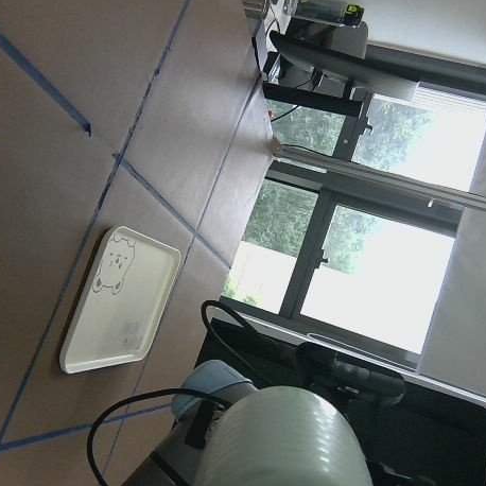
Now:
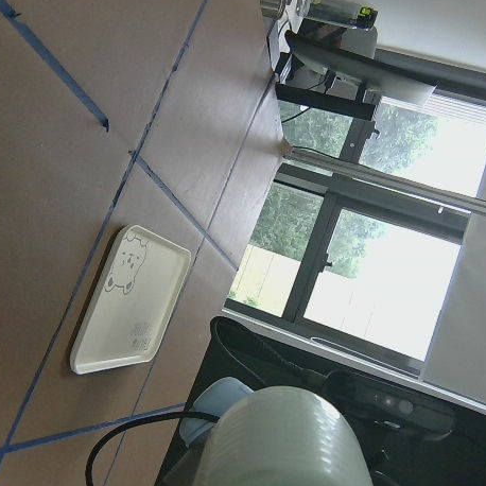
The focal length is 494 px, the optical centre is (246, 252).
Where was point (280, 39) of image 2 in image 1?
[267, 39]
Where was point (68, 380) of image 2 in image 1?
[58, 379]
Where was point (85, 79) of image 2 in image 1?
[65, 85]
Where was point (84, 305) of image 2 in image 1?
[72, 305]
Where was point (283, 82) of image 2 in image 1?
[273, 81]
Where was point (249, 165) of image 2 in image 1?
[239, 164]
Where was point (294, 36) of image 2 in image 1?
[278, 36]
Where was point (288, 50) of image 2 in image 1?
[275, 50]
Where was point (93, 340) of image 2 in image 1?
[83, 340]
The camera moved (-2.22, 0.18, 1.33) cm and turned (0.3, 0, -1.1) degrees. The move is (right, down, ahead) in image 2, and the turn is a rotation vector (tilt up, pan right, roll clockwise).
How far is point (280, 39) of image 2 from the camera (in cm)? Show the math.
Same point in image 1: (267, 39)
Lens distortion: small
Corrected for the turn = (267, 39) rotated by (-0.3, 0, 1.1) degrees = (271, 43)
Parallax in x = 271 - 280 = -9 px, too small to triangulate
Estimated depth: about 109.1 cm
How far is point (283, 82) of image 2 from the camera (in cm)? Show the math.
Same point in image 1: (273, 81)
Lens distortion: small
Corrected for the turn = (273, 81) rotated by (-0.3, 0, 1.1) degrees = (276, 84)
Parallax in x = 276 - 283 = -7 px, too small to triangulate
Estimated depth: about 123.6 cm
